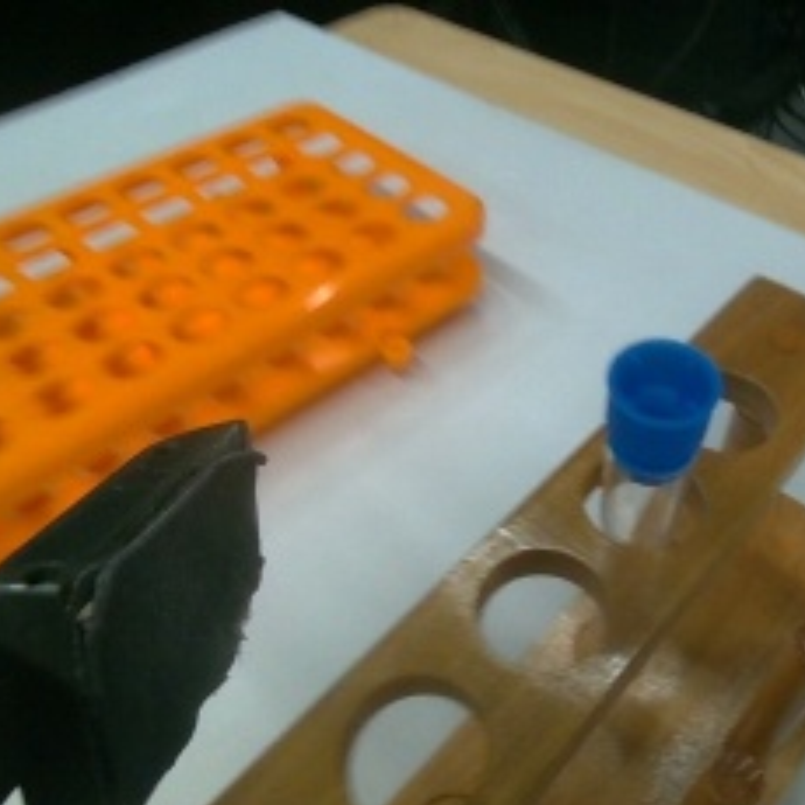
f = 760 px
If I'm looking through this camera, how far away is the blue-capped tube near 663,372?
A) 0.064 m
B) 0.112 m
B
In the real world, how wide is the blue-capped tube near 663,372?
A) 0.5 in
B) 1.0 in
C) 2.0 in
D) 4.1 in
A
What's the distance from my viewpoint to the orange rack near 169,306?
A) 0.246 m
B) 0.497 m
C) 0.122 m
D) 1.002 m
A
